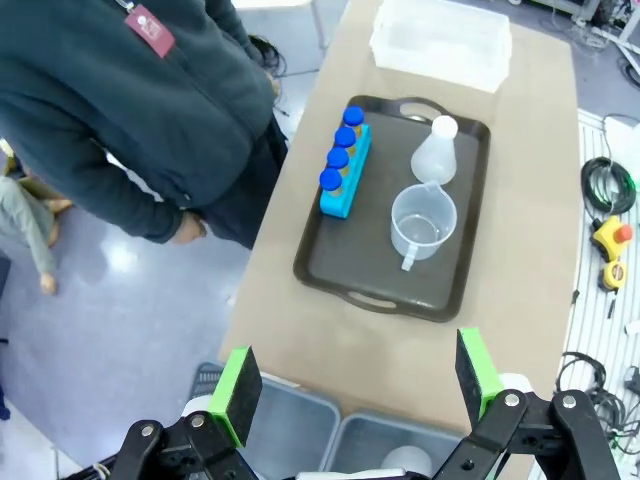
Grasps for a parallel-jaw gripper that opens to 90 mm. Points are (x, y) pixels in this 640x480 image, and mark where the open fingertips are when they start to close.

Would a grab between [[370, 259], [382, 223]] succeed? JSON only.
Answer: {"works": false, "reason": "slips"}

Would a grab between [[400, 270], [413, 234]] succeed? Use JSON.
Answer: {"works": true}

